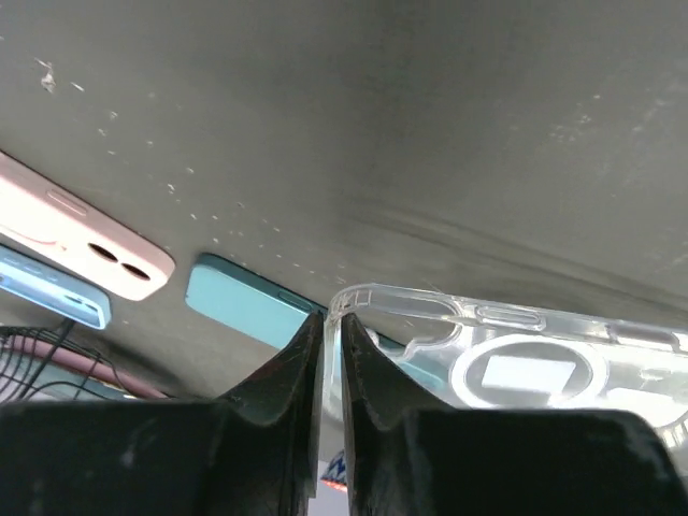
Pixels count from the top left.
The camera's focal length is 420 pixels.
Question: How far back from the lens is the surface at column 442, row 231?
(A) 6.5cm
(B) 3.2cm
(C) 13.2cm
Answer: C

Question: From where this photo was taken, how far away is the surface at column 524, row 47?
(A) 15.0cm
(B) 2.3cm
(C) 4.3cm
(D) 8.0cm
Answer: D

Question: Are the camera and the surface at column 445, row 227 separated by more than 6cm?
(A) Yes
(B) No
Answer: A

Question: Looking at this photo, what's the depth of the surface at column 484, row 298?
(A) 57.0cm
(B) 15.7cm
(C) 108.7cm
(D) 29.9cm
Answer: B

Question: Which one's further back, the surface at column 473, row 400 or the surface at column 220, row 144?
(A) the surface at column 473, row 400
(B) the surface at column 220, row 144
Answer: A

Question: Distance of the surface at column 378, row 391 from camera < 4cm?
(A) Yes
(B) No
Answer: B

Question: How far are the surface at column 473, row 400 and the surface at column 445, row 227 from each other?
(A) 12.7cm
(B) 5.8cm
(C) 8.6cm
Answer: C

